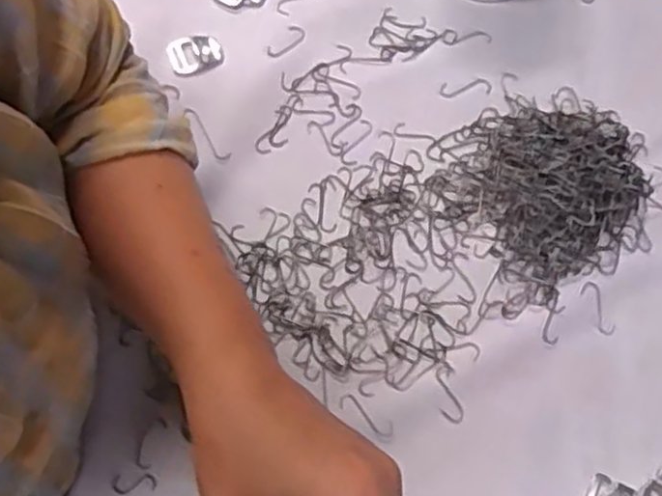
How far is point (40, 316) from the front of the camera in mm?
295

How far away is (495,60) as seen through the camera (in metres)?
0.560

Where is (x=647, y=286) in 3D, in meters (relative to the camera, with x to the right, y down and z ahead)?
(0.218, 0.026, 0.522)

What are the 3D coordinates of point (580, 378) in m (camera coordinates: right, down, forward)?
(0.165, 0.087, 0.501)

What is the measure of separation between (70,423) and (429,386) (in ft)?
0.751

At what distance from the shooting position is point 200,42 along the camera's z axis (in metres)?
0.540

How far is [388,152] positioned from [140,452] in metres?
0.268

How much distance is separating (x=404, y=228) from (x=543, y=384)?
0.139 meters

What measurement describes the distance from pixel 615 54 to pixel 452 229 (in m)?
0.192

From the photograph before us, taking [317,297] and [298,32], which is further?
[298,32]

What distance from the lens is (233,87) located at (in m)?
0.533

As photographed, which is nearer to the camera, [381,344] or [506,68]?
[381,344]

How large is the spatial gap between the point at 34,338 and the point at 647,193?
42.3 cm

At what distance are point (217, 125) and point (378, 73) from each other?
0.128m

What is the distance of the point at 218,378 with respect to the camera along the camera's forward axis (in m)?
0.294

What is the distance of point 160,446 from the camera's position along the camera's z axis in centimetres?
46.5

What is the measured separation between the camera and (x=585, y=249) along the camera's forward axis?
0.516 m

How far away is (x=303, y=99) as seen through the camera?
539mm

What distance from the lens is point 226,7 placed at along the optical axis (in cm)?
55.3

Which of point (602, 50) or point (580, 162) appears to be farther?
point (602, 50)

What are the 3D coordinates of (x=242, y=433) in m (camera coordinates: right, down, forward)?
(-0.034, 0.071, 0.278)
